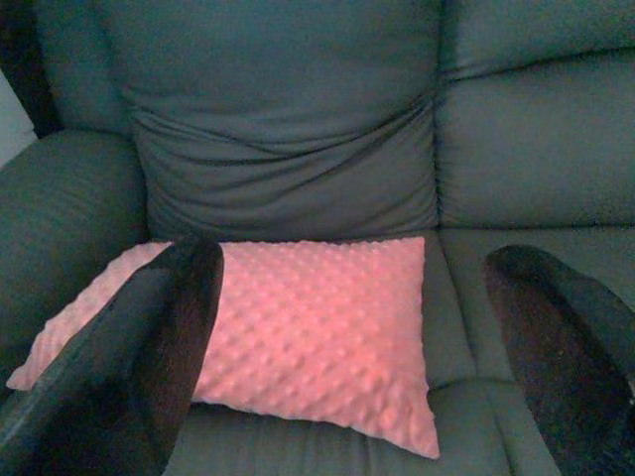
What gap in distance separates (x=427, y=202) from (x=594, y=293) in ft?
1.822

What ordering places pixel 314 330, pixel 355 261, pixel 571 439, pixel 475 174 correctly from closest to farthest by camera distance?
pixel 571 439
pixel 314 330
pixel 355 261
pixel 475 174

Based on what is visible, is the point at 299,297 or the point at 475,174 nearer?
the point at 299,297

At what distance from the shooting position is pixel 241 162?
0.576m

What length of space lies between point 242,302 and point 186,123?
0.311 m

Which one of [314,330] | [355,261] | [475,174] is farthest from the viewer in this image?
[475,174]

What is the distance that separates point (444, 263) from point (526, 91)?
26.6 centimetres

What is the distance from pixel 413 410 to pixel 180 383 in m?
0.312

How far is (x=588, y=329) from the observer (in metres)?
0.065

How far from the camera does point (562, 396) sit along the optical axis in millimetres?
72

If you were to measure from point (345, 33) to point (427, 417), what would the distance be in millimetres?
444

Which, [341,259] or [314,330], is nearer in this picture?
[314,330]

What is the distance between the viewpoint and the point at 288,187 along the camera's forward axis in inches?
22.95

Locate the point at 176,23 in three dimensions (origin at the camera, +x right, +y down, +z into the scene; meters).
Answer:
(-0.180, -0.268, 0.512)

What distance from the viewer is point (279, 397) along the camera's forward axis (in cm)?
35.3

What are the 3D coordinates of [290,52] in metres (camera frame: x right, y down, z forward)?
(-0.034, -0.230, 0.511)

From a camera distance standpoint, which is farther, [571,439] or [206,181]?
[206,181]

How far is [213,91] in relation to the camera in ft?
1.778

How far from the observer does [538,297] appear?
78mm

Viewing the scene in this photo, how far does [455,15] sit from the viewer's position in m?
0.539

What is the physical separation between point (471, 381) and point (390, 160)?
1.039ft

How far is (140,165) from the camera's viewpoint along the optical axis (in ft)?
2.192

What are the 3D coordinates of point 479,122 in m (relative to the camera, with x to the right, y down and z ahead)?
(0.233, -0.158, 0.575)
